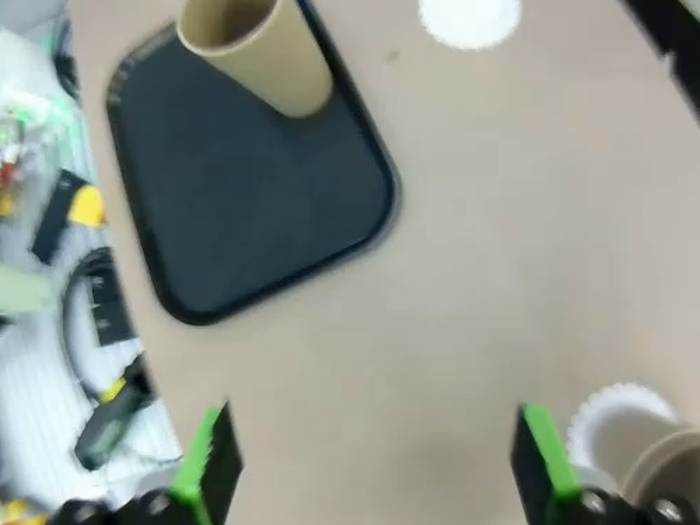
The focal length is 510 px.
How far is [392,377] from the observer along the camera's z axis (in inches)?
16.88

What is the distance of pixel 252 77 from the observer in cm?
37.0

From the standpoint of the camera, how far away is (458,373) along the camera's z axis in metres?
0.415

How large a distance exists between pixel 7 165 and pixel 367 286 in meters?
0.708

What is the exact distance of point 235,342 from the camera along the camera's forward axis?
1.536ft

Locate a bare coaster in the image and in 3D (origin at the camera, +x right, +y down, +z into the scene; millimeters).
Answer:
(471, 6), at (117, -253, 446)

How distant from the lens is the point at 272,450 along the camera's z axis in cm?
44.9

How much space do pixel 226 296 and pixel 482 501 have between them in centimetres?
30.2

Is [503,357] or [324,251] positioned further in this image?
[324,251]

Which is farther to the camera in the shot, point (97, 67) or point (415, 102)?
point (97, 67)

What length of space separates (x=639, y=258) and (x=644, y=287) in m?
0.026

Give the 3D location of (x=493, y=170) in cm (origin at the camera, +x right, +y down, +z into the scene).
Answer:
(12.4, -8.1, 42.6)

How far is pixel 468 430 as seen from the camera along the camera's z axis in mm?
408

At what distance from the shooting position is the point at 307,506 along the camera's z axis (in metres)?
0.436

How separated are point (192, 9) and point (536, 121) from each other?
11.97 inches

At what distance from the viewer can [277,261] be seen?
1.519 feet

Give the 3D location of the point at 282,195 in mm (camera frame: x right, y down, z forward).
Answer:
(-63, -63, 469)

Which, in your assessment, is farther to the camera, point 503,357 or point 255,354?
point 255,354
